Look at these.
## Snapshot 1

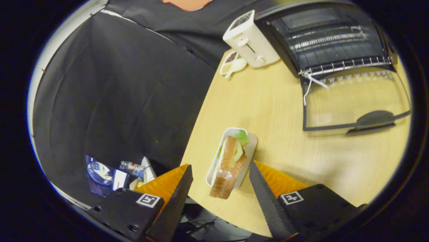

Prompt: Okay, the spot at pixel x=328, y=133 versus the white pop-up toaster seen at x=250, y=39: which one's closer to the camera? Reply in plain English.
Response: Comparing the spot at pixel x=328, y=133 and the white pop-up toaster seen at x=250, y=39, the smaller distance from the camera belongs to the spot at pixel x=328, y=133.

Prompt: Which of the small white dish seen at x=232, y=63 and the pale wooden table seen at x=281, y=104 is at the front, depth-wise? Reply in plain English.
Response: Looking at the small white dish seen at x=232, y=63 and the pale wooden table seen at x=281, y=104, the camera sits closer to the pale wooden table.

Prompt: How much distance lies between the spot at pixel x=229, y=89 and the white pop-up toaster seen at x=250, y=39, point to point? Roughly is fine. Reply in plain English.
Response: The 3D distance between the spot at pixel x=229, y=89 and the white pop-up toaster seen at x=250, y=39 comes to 229 millimeters.

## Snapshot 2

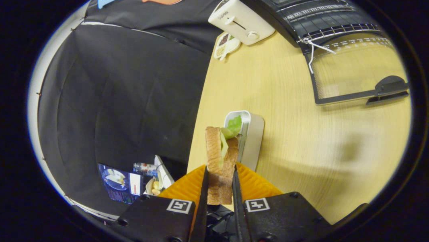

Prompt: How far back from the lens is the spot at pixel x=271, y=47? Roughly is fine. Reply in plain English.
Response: The range from the camera to the spot at pixel x=271, y=47 is 284 millimeters.

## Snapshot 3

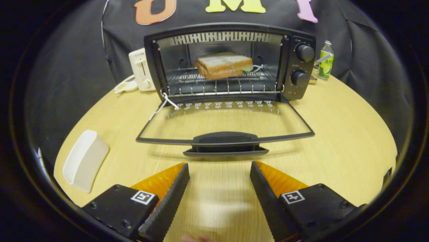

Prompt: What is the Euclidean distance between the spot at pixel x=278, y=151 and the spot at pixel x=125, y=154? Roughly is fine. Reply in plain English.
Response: Measured point to point, the spot at pixel x=278, y=151 and the spot at pixel x=125, y=154 are 263 millimeters apart.

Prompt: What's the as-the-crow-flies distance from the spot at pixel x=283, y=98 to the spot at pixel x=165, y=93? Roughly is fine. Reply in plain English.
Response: The distance separating the spot at pixel x=283, y=98 and the spot at pixel x=165, y=93 is roughly 252 millimeters.

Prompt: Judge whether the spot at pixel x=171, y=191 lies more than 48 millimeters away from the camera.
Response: yes

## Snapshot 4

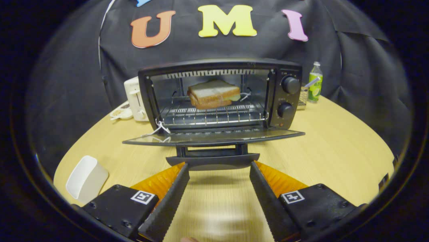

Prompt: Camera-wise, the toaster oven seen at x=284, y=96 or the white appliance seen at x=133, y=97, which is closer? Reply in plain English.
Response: The toaster oven seen at x=284, y=96 and the white appliance seen at x=133, y=97 differ in depth, and the closer of them is the toaster oven.

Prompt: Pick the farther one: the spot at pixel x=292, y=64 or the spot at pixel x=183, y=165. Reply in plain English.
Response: Between the spot at pixel x=292, y=64 and the spot at pixel x=183, y=165, the more distant from the lens is the spot at pixel x=292, y=64.

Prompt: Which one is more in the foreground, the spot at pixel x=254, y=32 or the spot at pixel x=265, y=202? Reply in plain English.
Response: The spot at pixel x=254, y=32 and the spot at pixel x=265, y=202 differ in depth, and the closer of them is the spot at pixel x=265, y=202.

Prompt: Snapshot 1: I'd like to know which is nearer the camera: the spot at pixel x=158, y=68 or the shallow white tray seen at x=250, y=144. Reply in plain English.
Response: Of the spot at pixel x=158, y=68 and the shallow white tray seen at x=250, y=144, the lower depth value goes to the shallow white tray seen at x=250, y=144.

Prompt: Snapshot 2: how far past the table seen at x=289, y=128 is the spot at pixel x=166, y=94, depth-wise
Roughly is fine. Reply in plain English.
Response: Compared with the table seen at x=289, y=128, the spot at pixel x=166, y=94 is farther from the lens by 562 millimeters.

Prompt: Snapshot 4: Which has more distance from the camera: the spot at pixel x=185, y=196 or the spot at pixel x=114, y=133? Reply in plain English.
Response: In terms of distance to the camera, between the spot at pixel x=114, y=133 and the spot at pixel x=185, y=196 the larger belongs to the spot at pixel x=114, y=133.

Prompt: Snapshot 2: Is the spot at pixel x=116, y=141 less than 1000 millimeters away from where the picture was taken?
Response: yes

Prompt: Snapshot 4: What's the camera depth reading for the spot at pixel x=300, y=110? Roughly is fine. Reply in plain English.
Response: The range from the camera to the spot at pixel x=300, y=110 is 385 millimeters.

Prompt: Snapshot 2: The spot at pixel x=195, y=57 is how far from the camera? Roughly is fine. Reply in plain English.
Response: From the lens, the spot at pixel x=195, y=57 is about 771 millimeters away.

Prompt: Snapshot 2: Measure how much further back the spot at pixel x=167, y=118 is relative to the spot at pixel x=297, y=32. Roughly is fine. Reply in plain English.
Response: Taking the spot at pixel x=297, y=32 as the reference, the spot at pixel x=167, y=118 is farther away by 665 millimeters.

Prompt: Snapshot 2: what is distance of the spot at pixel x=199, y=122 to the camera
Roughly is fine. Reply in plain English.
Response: By my estimate, the spot at pixel x=199, y=122 is 463 millimeters from the camera.

